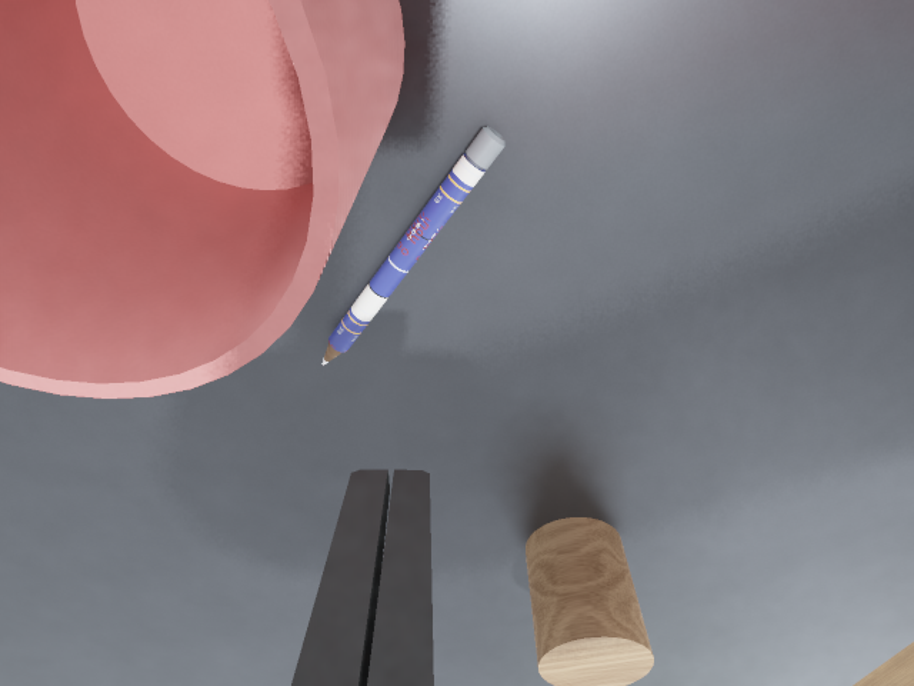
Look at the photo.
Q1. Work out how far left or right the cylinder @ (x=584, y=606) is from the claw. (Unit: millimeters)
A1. right: 61 millimeters

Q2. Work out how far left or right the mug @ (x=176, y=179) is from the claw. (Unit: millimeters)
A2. left: 60 millimeters

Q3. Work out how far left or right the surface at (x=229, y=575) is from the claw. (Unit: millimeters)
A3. left: 100 millimeters

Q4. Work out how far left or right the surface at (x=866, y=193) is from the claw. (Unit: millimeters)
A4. right: 129 millimeters

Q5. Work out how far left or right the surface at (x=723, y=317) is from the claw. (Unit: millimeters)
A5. right: 100 millimeters

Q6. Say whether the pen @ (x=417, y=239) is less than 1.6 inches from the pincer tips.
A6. nope

